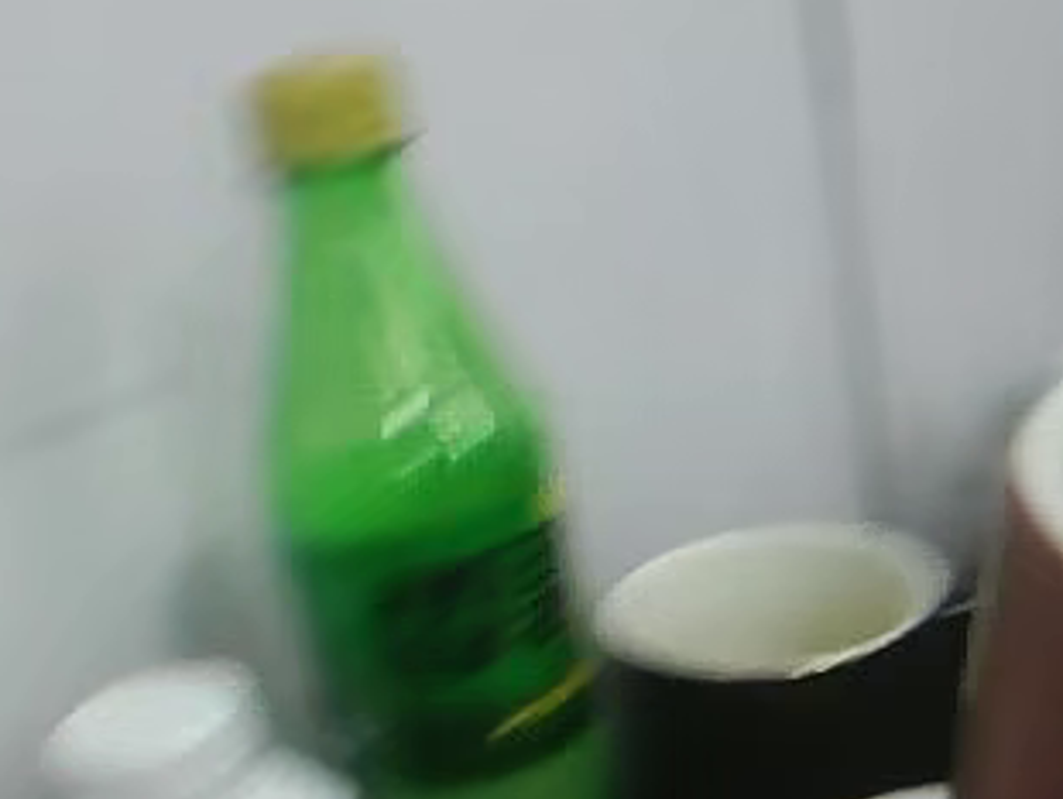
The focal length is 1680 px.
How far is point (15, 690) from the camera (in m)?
0.384
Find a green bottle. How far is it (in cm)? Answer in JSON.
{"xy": [420, 570], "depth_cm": 32.7}
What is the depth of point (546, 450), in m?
0.341
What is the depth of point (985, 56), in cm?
55.9
